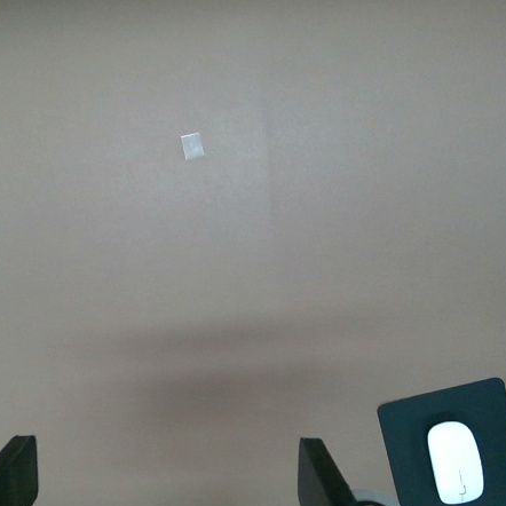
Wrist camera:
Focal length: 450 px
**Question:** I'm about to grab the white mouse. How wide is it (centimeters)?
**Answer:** Approximately 6.0cm.

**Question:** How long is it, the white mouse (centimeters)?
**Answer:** Approximately 11.0cm.

